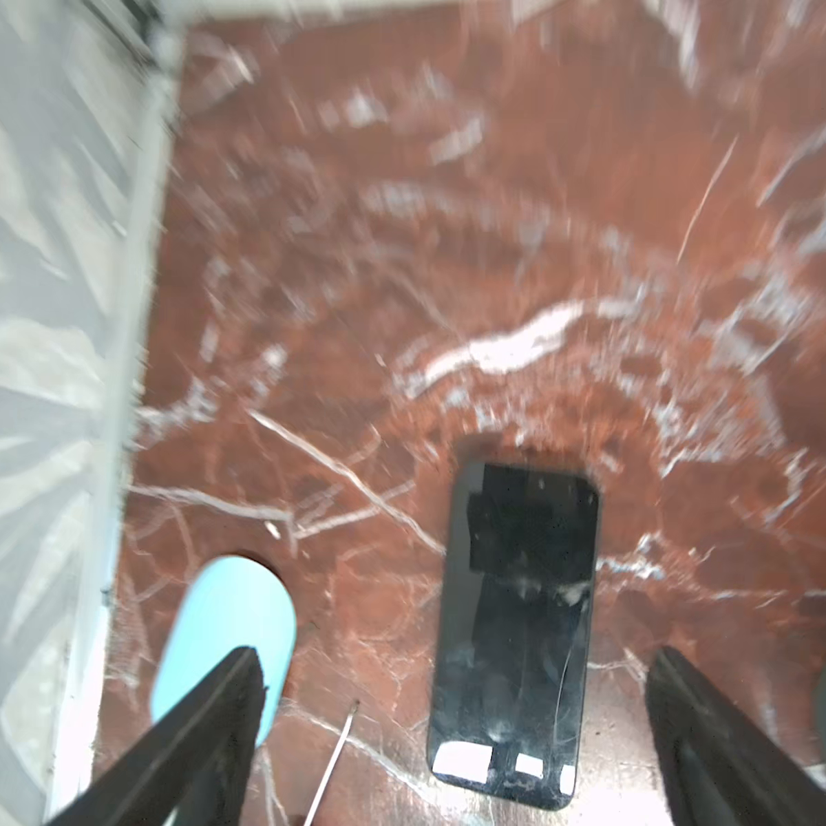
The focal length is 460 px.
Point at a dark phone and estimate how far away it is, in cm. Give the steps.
Position in the image: (520, 566)
Endpoints: (440, 628), (587, 642)
Size in the image = sqrt((587 - 440)^2 + (642 - 628)^2) = 148 px
True size ≈ 7.0 cm
Depth = focal length * true size / size in the image = 460 * 7.0 / 148 = 21.8 cm
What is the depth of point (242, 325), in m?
0.269
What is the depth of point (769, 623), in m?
0.210
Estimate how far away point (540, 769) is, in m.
0.216
